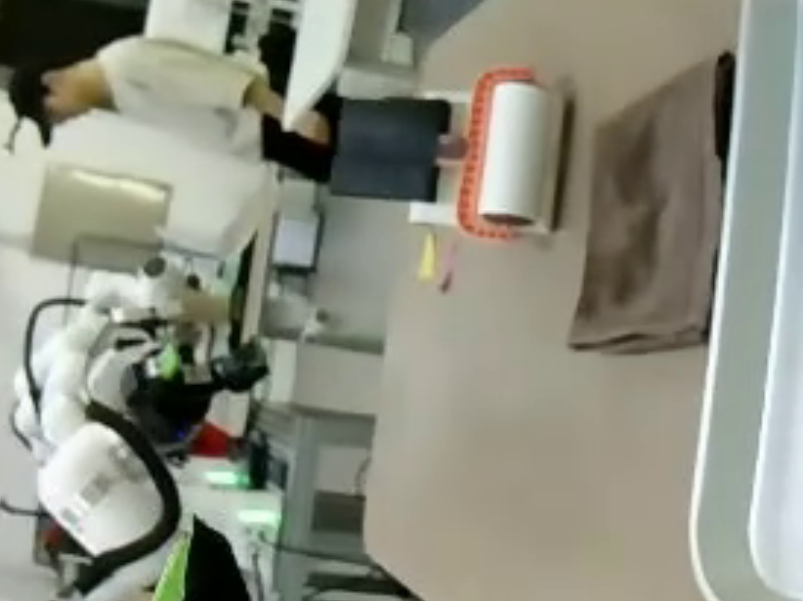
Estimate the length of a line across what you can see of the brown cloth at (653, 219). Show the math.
Real size ≈ 16.8 cm
Edge pixels: (637, 353), (670, 83)
Size in the image = √((670 − 637)² + (353 − 83)²) = 272 px
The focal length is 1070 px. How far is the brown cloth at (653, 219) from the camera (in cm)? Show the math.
Distance = focal length × real size ÷ size in the image = 1070 × 16.8 ÷ 272 = 66.1 cm
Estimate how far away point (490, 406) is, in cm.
87.5
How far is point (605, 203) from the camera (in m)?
0.704
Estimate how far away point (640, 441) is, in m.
0.631
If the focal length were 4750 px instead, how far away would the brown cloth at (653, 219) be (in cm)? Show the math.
Distance = focal length × real size ÷ size in the image = 4750 × 16.8 ÷ 272 = 293.4 cm
